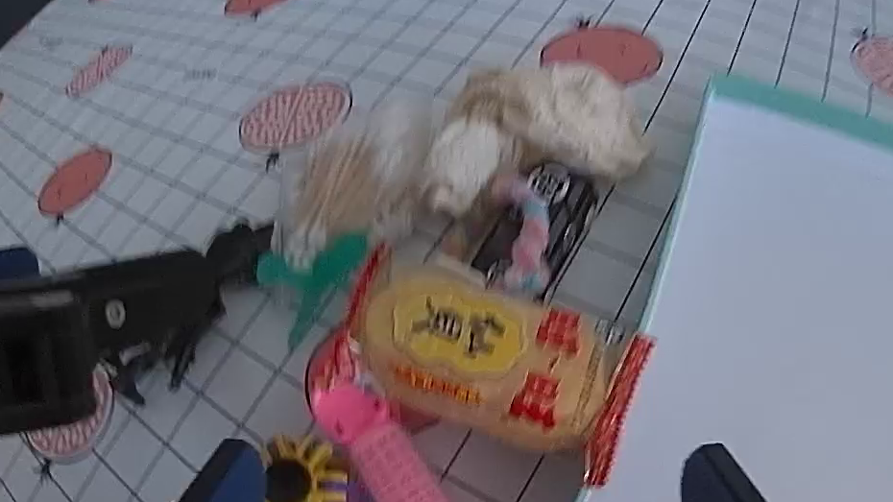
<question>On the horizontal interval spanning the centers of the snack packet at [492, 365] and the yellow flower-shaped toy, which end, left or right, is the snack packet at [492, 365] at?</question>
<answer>right</answer>
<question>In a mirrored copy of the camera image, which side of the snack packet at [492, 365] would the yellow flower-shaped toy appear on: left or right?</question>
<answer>right</answer>
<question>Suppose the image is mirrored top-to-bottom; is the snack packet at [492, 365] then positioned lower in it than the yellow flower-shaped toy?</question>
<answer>yes</answer>
